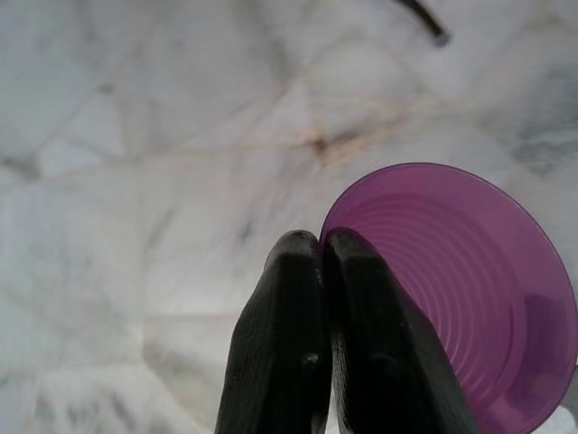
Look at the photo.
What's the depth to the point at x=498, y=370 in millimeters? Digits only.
111
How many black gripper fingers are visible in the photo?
Two black gripper fingers are visible.
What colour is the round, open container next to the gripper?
The container is purple.
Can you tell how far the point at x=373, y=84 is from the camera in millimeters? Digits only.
748
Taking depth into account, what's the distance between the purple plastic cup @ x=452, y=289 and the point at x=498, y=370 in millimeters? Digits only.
28
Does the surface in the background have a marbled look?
Yes, the surface has a marbled look.
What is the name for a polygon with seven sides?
A polygon with seven sides is called a heptagon.
